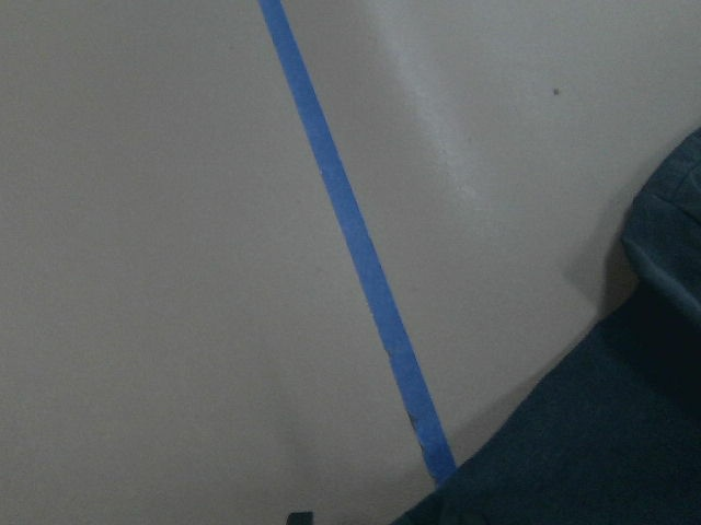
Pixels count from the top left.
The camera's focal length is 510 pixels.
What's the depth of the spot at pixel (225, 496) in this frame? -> I'd say 16.1 centimetres.
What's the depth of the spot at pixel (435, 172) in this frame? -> I'd say 21.9 centimetres.
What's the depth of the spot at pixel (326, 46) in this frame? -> I'd say 23.6 centimetres.
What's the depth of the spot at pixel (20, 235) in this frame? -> I'd say 18.3 centimetres.
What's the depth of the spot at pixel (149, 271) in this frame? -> I'd say 18.5 centimetres.
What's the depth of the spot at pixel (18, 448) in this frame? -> I'd say 15.8 centimetres.
